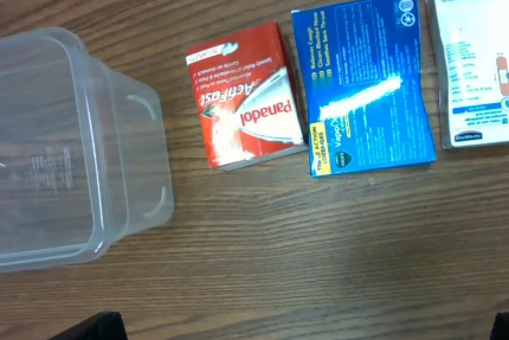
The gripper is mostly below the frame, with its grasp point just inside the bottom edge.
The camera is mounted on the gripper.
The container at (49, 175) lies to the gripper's left.
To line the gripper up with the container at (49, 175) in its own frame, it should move 222 mm left and 52 mm down.
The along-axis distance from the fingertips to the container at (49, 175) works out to 235 mm.
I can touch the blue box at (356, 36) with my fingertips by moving 34 mm right, 61 mm up and 195 mm forward.
